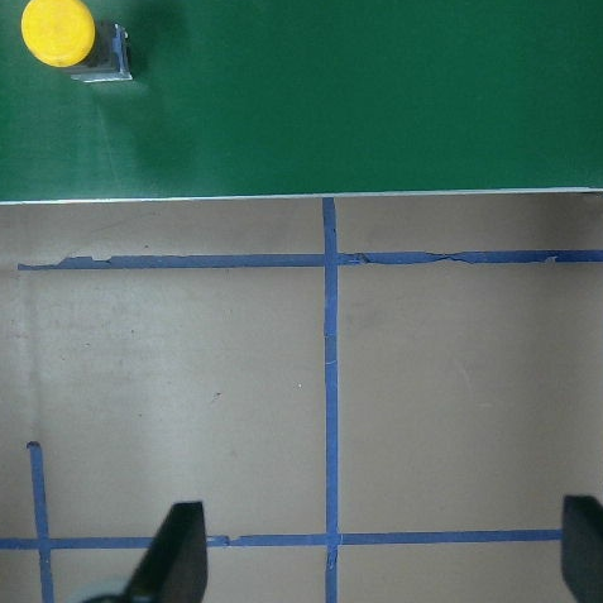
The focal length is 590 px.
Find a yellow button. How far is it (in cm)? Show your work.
Pixel: (57, 22)
Endpoints: (22, 31), (95, 31)
Apparent size = 95 − 22 = 73 px
Real size ≈ 4.1 cm
Distance = focal length × real size ÷ apparent size = 590 × 4.1 ÷ 73 = 33.1 cm
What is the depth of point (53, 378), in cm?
48.6
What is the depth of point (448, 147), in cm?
38.9
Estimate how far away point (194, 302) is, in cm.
47.9
